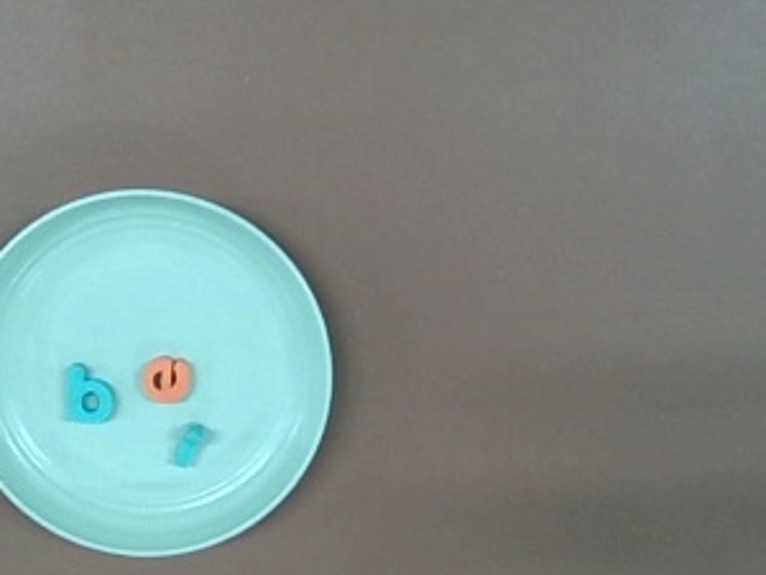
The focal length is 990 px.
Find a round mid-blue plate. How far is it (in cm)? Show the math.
Position in the image: (121, 282)
Endpoints: (144, 190), (144, 555)
Size in the image = 555 − 190 = 365 px
Physical size ≈ 19.9 cm
Distance from the camera = focal length × physical size / size in the image = 990 × 19.9 / 365 = 54.0 cm
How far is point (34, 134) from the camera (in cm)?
52.5
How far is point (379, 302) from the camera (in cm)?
53.7
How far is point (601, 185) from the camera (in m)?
0.525
